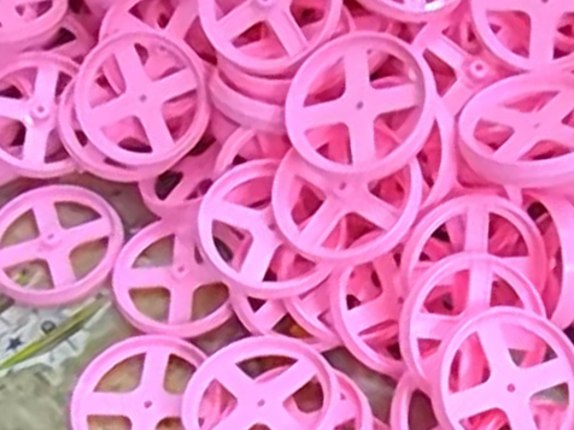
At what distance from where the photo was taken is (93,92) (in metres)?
0.452

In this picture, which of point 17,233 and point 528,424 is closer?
point 528,424

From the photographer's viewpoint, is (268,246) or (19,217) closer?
(268,246)

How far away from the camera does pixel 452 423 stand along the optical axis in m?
0.339

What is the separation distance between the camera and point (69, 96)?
1.514 ft

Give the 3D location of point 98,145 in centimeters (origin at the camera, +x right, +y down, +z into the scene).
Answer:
(-9.3, -3.5, 45.3)

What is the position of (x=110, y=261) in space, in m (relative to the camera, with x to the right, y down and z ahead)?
(-0.085, 0.023, 0.438)

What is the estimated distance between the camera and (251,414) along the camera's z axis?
1.192 feet

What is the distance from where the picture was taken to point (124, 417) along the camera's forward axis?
390mm

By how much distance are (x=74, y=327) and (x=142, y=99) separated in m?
0.114

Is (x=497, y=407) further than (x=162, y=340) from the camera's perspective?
No

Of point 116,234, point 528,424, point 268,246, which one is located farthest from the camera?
point 116,234

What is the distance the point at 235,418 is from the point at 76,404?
0.075 metres

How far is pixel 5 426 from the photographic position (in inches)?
15.47

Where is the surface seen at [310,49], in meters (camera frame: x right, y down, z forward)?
(0.011, -0.074, 0.398)

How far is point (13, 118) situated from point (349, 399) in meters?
0.232

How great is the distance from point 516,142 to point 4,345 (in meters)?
0.251

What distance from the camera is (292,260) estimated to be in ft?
1.304

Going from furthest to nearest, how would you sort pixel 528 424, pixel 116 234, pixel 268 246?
pixel 116 234
pixel 268 246
pixel 528 424

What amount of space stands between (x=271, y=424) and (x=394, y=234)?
0.094 m

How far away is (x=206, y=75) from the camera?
433 millimetres

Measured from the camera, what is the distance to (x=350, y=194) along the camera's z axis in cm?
37.8

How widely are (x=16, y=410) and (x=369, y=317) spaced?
0.527ft
